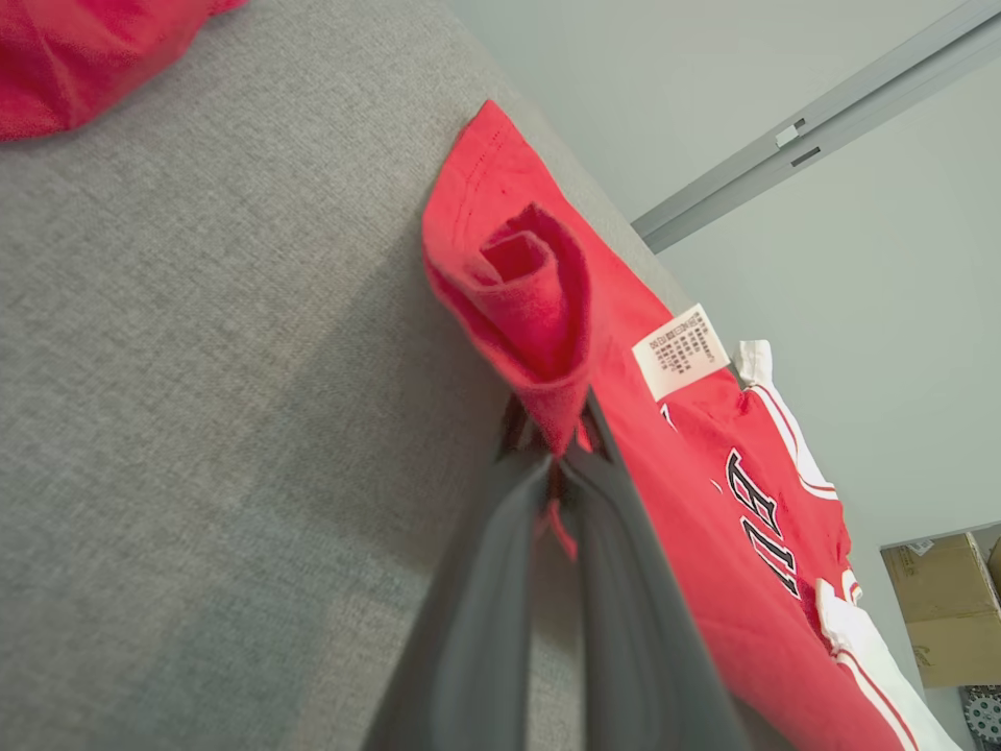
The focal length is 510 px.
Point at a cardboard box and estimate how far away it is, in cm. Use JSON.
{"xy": [980, 639], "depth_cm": 97.6}
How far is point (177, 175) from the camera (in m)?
0.124
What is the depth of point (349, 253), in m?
0.154
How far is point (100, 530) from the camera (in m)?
0.090
